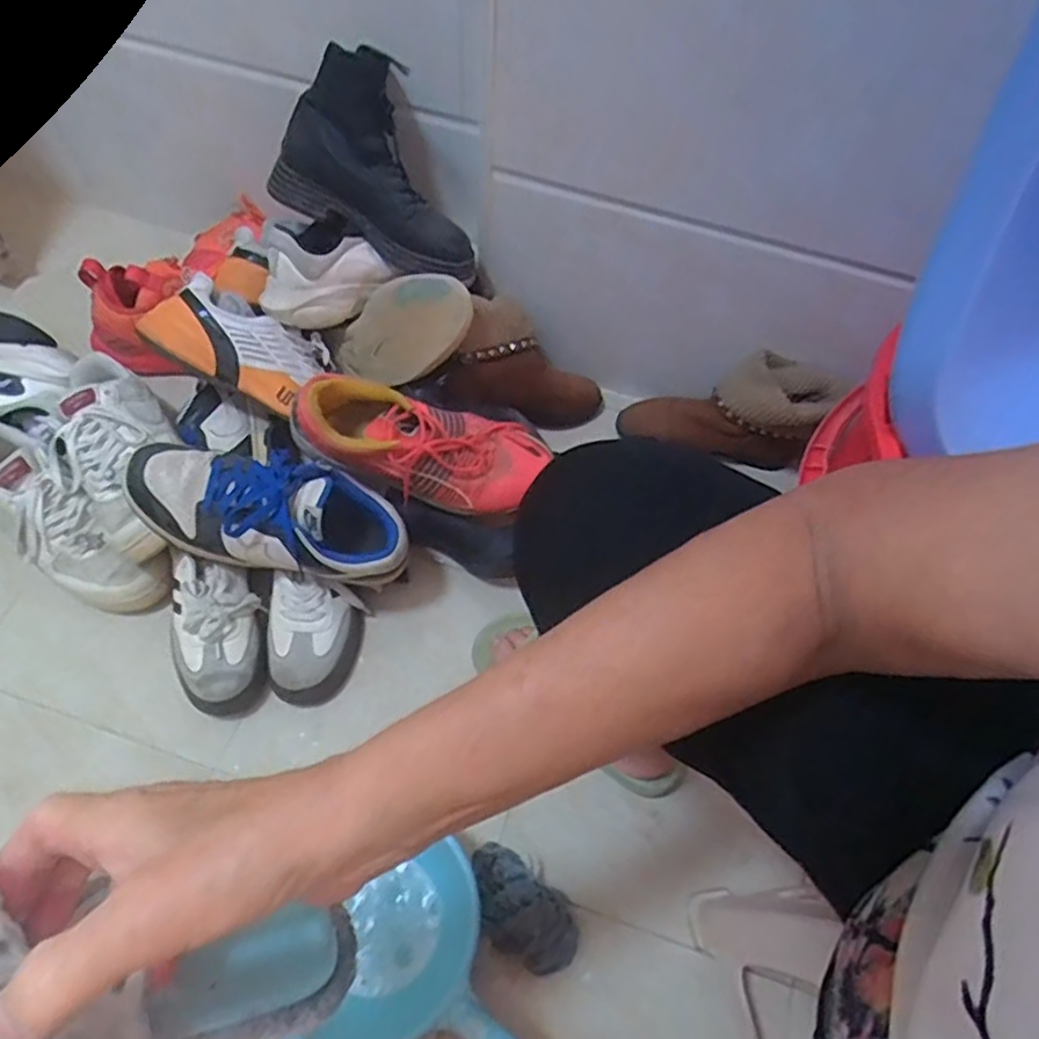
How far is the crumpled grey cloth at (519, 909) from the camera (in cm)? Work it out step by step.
Edges: (471, 858), (577, 950)
Actual span parallel to the image plane ~ 13.1 cm
Span in the image = sqrt((577 - 471)**2 + (950 - 858)**2) = 140 px
Focal length ~ 710 px
Depth = focal length * actual span / span in the image = 710 * 13.1 / 140 = 66.4 cm
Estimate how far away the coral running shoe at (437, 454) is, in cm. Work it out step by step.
Edges: (292, 400), (545, 469)
Actual span parallel to the image plane ~ 28.0 cm
Span in the image = sqrt((545 - 292)**2 + (469 - 400)**2) = 262 px
Depth = focal length * actual span / span in the image = 710 * 28.0 / 262 = 75.9 cm
